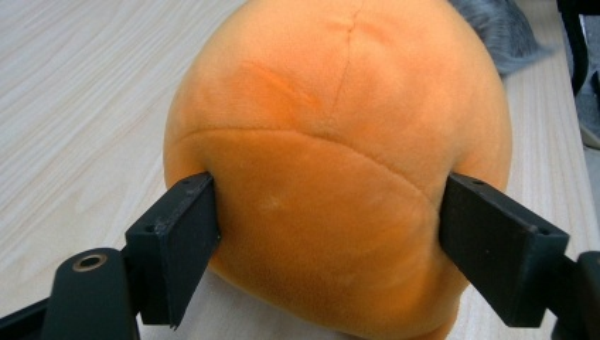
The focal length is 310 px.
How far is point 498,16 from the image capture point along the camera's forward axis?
0.21 metres

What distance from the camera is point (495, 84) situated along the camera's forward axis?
9.4 centimetres

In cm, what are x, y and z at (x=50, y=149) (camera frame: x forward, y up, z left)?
(18.7, 1.3, 15.3)

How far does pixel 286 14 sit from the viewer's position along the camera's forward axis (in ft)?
0.27

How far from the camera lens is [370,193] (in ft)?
0.25

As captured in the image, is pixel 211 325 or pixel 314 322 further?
pixel 211 325

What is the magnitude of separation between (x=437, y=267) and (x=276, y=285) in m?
0.05

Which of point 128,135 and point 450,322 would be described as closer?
point 450,322

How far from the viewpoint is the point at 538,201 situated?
6.09 inches

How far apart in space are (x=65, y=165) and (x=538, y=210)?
0.26 metres

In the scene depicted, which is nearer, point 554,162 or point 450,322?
point 450,322

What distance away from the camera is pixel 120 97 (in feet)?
0.69

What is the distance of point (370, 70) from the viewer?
7.6cm

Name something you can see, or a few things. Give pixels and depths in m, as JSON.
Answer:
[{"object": "ball", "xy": [340, 170], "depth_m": 0.076}]

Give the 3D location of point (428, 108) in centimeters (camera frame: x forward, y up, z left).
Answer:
(7.8, 1.6, -3.3)

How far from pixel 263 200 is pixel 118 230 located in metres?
0.11

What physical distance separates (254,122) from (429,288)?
67mm

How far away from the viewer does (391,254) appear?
80 millimetres
